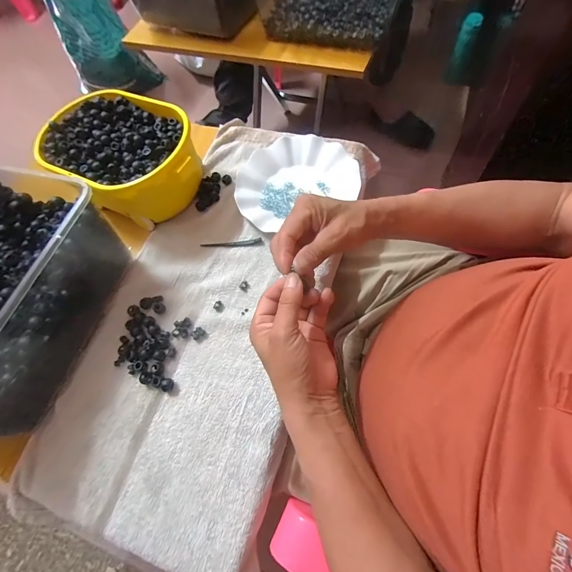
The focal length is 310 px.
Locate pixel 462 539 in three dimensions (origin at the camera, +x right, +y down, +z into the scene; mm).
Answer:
(124, 179, 221)

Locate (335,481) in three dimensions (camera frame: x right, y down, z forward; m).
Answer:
(0.042, 0.168, 0.269)

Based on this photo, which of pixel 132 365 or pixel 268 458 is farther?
pixel 132 365

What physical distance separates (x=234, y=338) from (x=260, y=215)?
0.184m

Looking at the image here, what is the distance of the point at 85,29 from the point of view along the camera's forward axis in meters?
1.203

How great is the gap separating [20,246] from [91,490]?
310mm

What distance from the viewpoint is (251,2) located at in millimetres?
633

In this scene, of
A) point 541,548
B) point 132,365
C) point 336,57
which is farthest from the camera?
point 336,57

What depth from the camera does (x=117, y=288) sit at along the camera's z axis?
1.473 feet

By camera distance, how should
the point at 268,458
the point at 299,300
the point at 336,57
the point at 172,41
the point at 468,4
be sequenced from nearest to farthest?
1. the point at 299,300
2. the point at 268,458
3. the point at 336,57
4. the point at 172,41
5. the point at 468,4

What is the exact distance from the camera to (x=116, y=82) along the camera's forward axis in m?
1.406

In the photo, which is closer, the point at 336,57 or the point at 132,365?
the point at 132,365

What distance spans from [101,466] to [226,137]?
513mm

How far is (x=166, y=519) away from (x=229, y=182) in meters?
0.450

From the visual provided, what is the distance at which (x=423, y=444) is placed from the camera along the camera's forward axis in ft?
0.852

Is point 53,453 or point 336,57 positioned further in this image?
point 336,57

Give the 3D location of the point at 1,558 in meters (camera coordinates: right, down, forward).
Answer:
(-0.712, 0.682, 0.783)

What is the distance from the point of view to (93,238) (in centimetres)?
38.6

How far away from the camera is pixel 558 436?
18.9cm

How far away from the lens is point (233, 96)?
42.30 inches

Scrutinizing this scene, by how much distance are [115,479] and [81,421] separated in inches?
3.24

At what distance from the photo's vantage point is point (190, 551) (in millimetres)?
314

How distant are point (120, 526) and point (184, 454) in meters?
0.090
